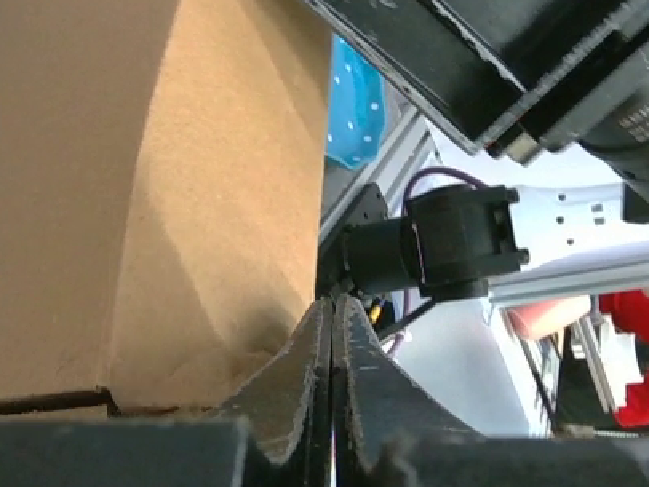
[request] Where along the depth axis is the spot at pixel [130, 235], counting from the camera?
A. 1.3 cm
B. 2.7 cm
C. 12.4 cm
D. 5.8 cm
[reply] C
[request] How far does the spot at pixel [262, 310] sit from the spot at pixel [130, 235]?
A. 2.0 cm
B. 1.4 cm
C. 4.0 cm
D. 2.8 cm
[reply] C
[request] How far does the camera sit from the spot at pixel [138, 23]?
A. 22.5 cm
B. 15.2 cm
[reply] B
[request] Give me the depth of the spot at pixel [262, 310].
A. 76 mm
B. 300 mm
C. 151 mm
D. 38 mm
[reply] C
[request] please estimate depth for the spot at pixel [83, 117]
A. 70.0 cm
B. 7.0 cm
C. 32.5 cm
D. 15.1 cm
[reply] D
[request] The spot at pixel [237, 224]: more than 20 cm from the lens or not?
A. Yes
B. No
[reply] B
